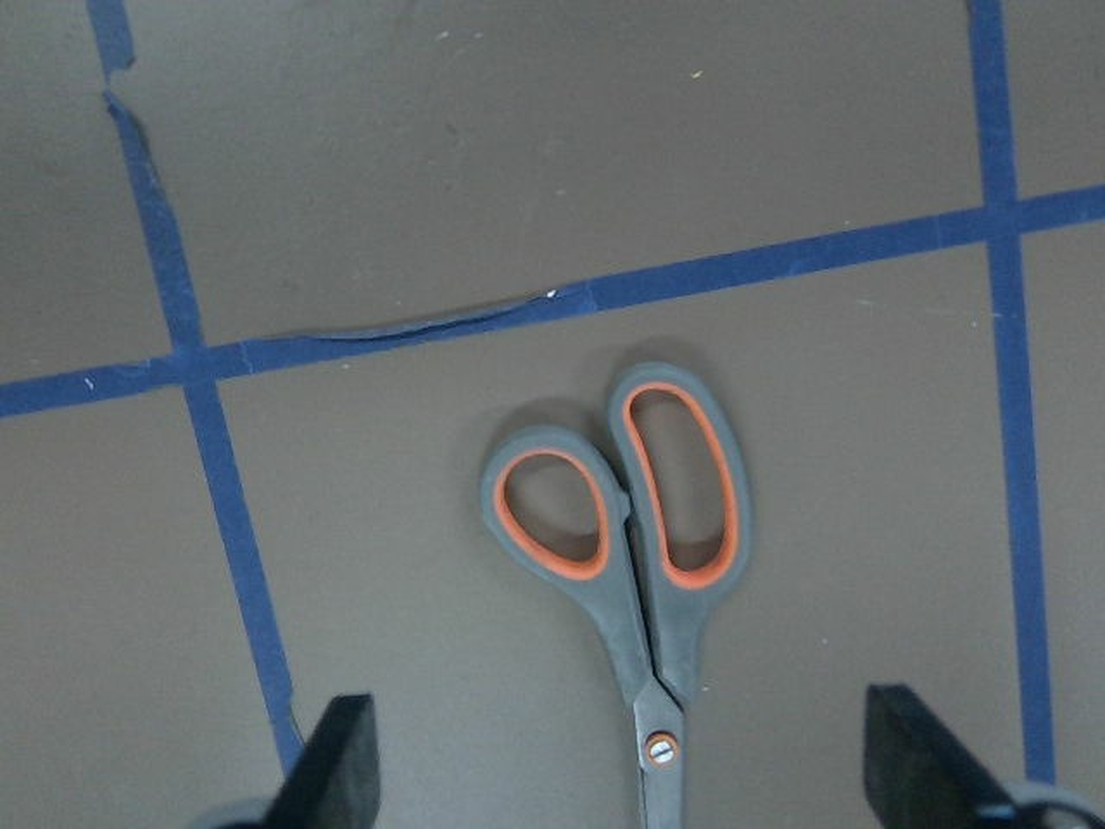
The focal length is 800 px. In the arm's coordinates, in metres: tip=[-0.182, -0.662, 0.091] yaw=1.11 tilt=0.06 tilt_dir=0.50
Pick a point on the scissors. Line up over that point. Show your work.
Scissors: at (643, 605)
Where the gripper would land: (586, 576)
Offset right in the image ~ 0.018 m
Offset up in the image ~ -0.011 m
Image right, in the arm's axes = (cos(yaw), sin(yaw)) = (cos(1.11), sin(1.11)) = (0.445, 0.896)
Image up, in the arm's axes = (-sin(yaw), cos(yaw)) = (-0.896, 0.445)
Move = offset right * image right + offset up * image up = 0.018 * (0.445, 0.896) + (-0.011) * (-0.896, 0.445) = (0.018, 0.011) m
New position = tip + move = (-0.182, -0.662) + (0.018, 0.011) = (-0.164, -0.651) m
Distance to move = sqrt(0.018**2 + 0.011**2) = 0.021 m
Lined up to begin with (within 0.02 m)? 0.021 >= 0.02, so no
